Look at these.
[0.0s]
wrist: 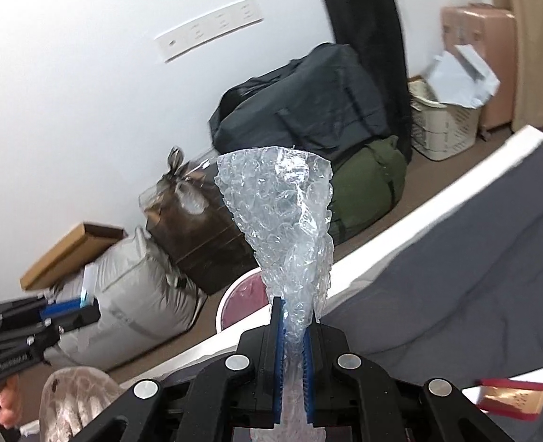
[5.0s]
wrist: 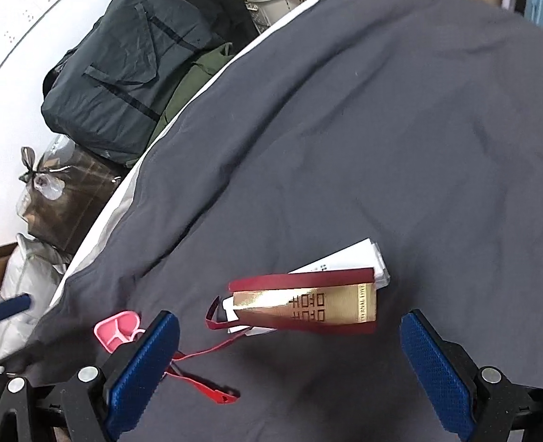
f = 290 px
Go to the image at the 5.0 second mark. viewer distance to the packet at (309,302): 18.7 cm
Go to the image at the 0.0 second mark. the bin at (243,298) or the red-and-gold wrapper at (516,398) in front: The red-and-gold wrapper
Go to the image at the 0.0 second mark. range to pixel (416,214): 44.3 cm
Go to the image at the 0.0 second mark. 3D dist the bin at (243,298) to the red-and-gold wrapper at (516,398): 64.7 cm
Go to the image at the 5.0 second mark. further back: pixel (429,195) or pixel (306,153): Pixel (306,153)
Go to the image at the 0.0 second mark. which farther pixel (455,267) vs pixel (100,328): Pixel (100,328)
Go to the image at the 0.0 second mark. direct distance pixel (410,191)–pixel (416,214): 73.4 cm
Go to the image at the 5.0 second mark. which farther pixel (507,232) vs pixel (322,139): Pixel (322,139)
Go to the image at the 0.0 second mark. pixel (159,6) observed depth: 65.2 cm
